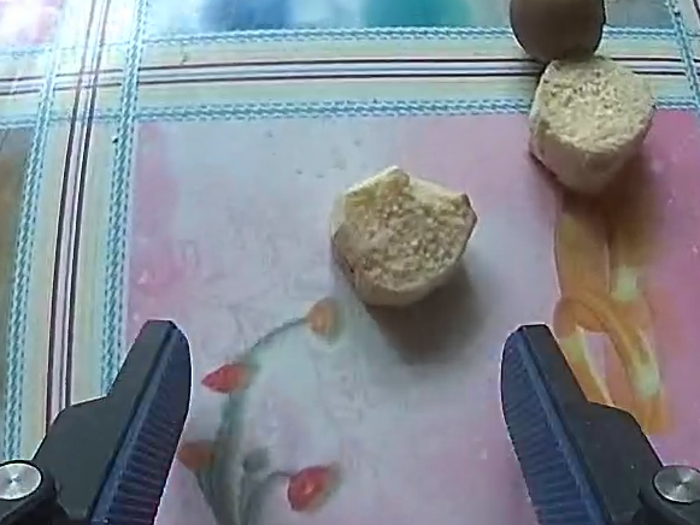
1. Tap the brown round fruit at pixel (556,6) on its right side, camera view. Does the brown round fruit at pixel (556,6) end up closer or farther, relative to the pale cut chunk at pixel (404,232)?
closer
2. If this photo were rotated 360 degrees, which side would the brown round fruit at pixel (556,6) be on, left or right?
right
